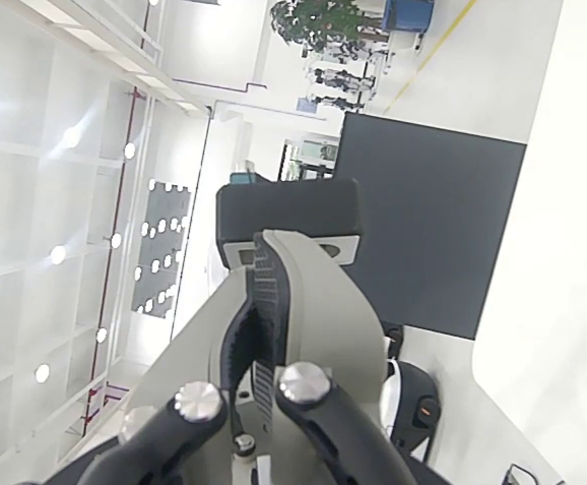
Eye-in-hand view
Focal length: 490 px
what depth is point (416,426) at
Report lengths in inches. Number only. 97.4
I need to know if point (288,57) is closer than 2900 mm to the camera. No.
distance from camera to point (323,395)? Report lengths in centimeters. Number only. 8.4
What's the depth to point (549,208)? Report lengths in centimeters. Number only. 60.9
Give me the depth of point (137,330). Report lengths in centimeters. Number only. 664.5
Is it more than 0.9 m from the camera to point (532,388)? No.
